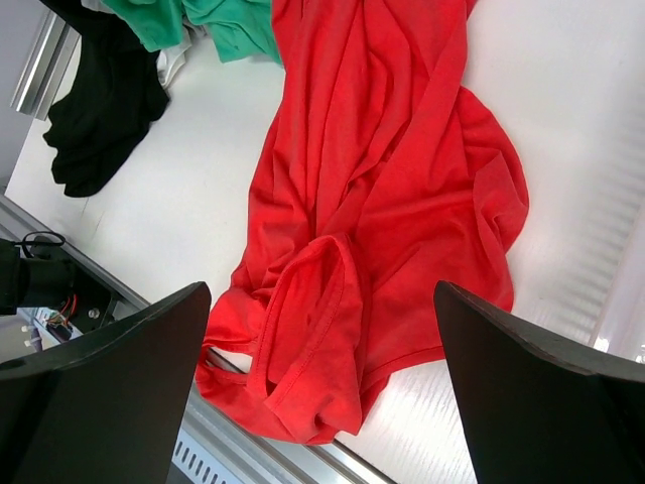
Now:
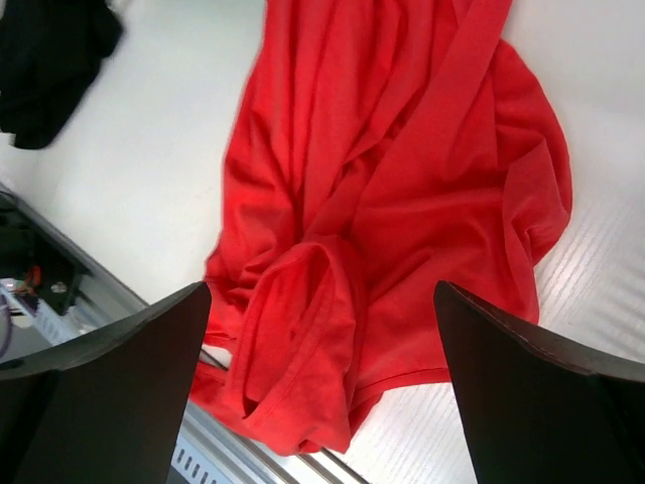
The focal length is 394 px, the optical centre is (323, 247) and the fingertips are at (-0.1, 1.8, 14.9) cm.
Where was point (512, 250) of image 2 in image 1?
[485, 236]
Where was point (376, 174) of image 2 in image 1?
[374, 188]
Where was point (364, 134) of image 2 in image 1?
[364, 159]
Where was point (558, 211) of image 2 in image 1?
[518, 204]
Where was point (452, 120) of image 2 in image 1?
[430, 144]
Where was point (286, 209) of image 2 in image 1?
[302, 222]
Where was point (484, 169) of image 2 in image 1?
[458, 180]
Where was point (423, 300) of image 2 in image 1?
[419, 285]
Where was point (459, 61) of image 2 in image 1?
[432, 101]
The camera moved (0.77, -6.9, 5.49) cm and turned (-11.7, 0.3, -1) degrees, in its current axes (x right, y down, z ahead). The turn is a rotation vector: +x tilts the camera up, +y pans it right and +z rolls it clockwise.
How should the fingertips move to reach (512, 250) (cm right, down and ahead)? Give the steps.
In image 1: (485, 236)
Lens distortion: small
With the camera's turn undone = (485, 236) rotated by (11.7, -0.3, 1) degrees = (488, 157)
Parallax in y = 157 - 250 = -93 px
Pixels from centre = 157 - 247 = -90 px
Depth = (focal length * move down - pixels from centre * move ahead) / parallax = (394 * (-6.9) - (-90) * 5.49) / (-93) = (-2718.6 - (-494.1)) / (-93) = -2224.5 / (-93) = 23.9 cm
Right of the camera = (x - centre x) * depth / focal length = (512 - 323) * 23.9 / 394 = 11.5 cm
Down from the camera = (y - centre y) * depth / focal length = (250 - 247) * 23.9 / 394 = 0.2 cm
Offset = (right, down, depth) - fingertips = (11.5, 0.2, 23.9) - (-0.1, 1.8, 14.9) = (11.6, -1.6, 9.0) cm
Would closing now pinch that exact spot? no
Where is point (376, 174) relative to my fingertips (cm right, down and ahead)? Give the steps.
In image 1: (374, 188)
Lens distortion: small
With the camera's turn undone = (374, 188) rotated by (11.7, -0.3, 1) degrees = (376, 103)
Parallax in y = 103 - 174 = -71 px
Pixels from centre = 103 - 247 = -144 px
Depth = (focal length * move down - pixels from centre * move ahead) / parallax = (394 * (-6.9) - (-144) * 5.49) / (-71) = (-2718.6 - (-790.56)) / (-71) = -1928.04 / (-71) = 27.2 cm
Right of the camera = (x - centre x) * depth / focal length = (376 - 323) * 27.2 / 394 = 3.7 cm
Down from the camera = (y - centre y) * depth / focal length = (174 - 247) * 27.2 / 394 = -5.0 cm
Offset = (right, down, depth) - fingertips = (3.7, -5.0, 27.2) - (-0.1, 1.8, 14.9) = (3.8, -6.8, 12.3) cm
Would closing now pinch that exact spot? no
